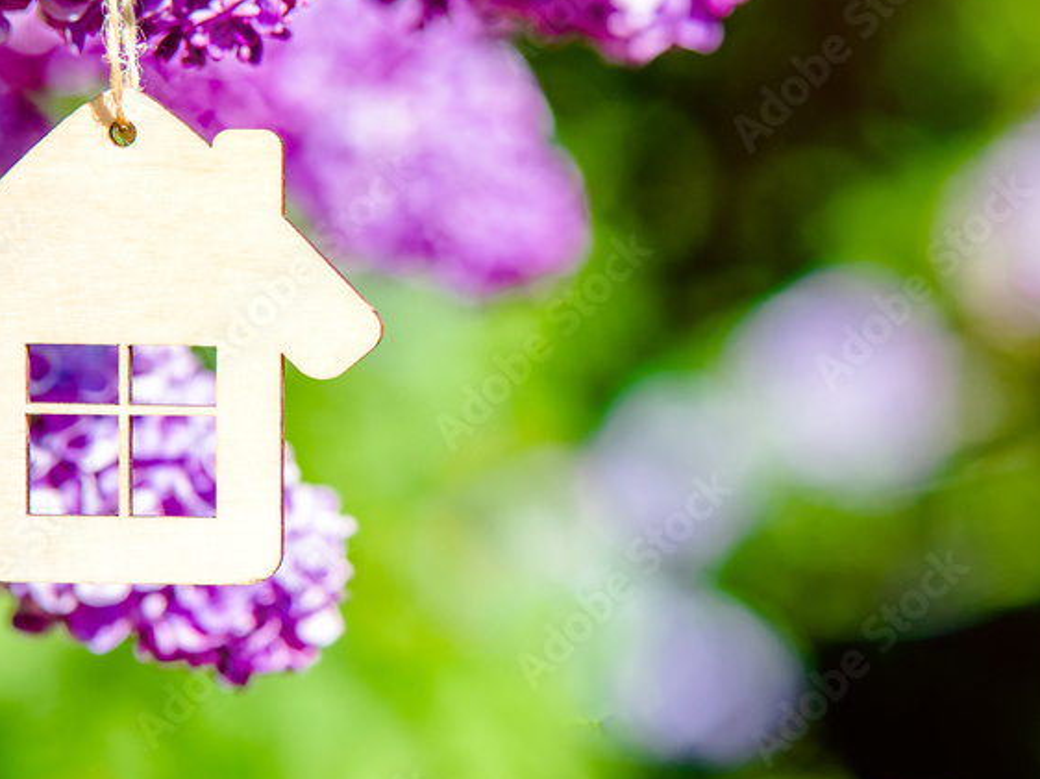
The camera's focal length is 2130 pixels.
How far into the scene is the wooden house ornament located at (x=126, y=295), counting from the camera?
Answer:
0.263 meters
